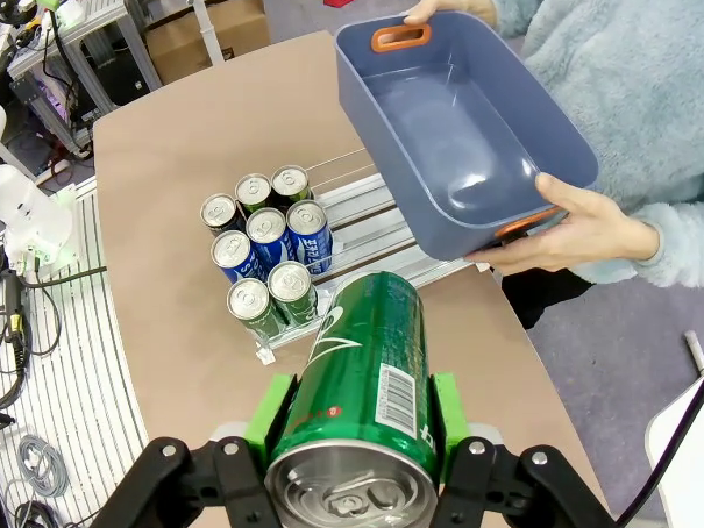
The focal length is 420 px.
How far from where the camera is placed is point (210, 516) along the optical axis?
19.78 inches

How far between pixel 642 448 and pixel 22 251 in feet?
7.05

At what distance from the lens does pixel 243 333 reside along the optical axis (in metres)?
0.61

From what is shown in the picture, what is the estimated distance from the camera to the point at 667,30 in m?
0.31

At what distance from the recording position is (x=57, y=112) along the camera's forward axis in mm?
1584

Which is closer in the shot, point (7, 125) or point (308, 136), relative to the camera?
point (308, 136)

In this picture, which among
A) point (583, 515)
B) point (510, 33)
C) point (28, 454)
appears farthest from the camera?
point (28, 454)

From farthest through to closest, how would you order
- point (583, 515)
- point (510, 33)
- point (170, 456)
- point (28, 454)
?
1. point (28, 454)
2. point (510, 33)
3. point (170, 456)
4. point (583, 515)

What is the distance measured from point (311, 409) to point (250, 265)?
43.4 centimetres

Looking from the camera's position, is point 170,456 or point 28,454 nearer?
point 170,456

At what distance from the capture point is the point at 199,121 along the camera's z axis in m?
0.79

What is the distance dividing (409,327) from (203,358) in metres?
0.52

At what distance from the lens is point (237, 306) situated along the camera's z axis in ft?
1.58

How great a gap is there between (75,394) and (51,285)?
24.9cm

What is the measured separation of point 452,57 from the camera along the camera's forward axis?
0.52 meters

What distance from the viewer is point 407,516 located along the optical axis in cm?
9.5

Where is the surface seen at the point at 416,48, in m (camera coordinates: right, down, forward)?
(0.083, -0.282, 0.494)

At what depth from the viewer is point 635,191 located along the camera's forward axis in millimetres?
441

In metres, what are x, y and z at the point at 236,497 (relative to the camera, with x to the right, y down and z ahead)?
(-0.026, 0.052, 0.082)

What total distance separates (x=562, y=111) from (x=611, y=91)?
87mm

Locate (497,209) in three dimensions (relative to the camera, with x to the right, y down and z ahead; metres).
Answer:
(0.166, -0.062, 0.457)

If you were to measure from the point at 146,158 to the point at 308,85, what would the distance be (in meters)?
0.36

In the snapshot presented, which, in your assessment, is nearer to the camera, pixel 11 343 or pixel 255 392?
pixel 255 392
